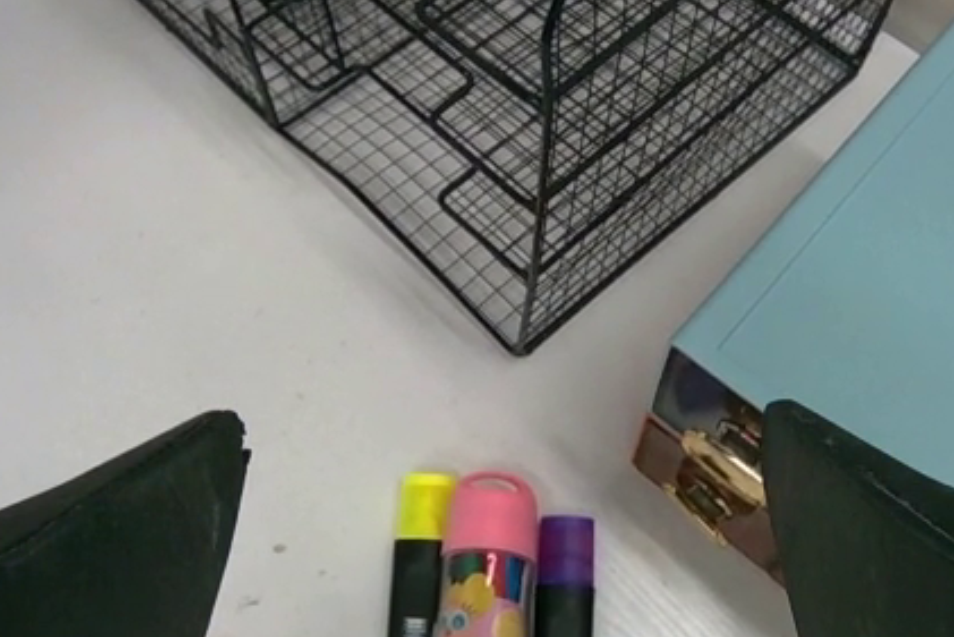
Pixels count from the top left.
If the purple highlighter at 563,631 started tipping sideways toward the yellow highlighter at 418,588, which side of the purple highlighter at 563,631, left or right as the camera sees it, would need a brace? Answer: Left.
If the purple highlighter at 563,631 is handed over to where the yellow highlighter at 418,588 sits, which way does it travel in the image, right or left? Answer: Left.
